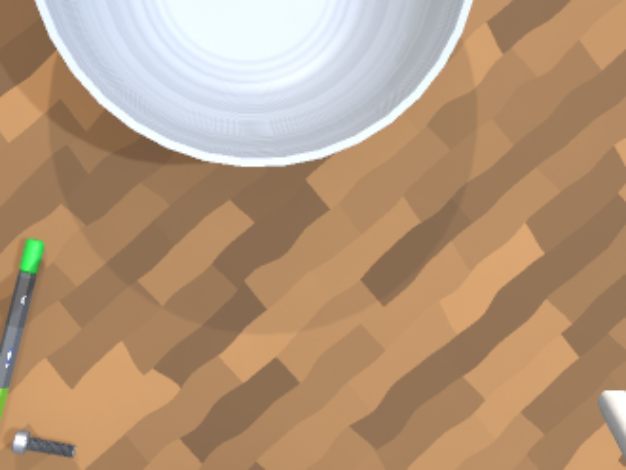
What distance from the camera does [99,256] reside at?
0.289 m

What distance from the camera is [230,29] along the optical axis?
0.293 metres

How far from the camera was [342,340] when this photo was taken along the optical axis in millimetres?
310

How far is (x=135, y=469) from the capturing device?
0.295 m

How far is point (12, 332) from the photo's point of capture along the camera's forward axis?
0.276 m

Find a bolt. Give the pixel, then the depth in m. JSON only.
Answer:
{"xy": [40, 446], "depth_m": 0.281}

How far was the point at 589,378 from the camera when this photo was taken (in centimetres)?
33.3

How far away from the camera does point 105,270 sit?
29.0cm

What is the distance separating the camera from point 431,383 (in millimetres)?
319
